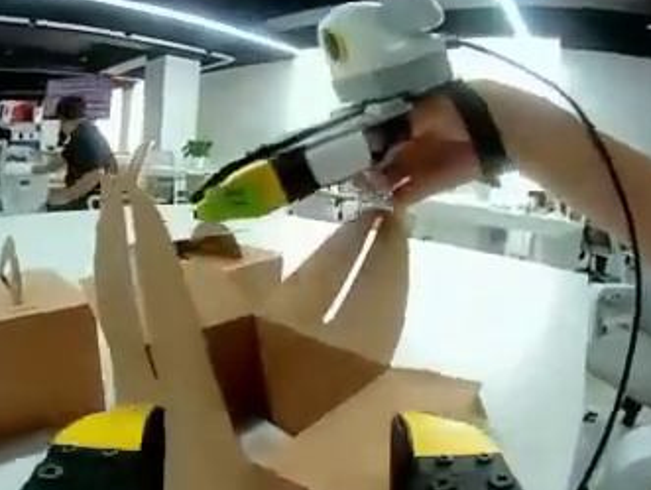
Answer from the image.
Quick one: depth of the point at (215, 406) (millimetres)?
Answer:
121 millimetres
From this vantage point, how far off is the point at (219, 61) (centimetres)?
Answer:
538.5 centimetres
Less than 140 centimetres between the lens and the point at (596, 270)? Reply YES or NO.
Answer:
NO
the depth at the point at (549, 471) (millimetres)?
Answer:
219 millimetres
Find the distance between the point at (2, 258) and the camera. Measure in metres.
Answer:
0.228 metres
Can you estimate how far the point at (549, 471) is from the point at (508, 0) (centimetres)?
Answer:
383.1 centimetres
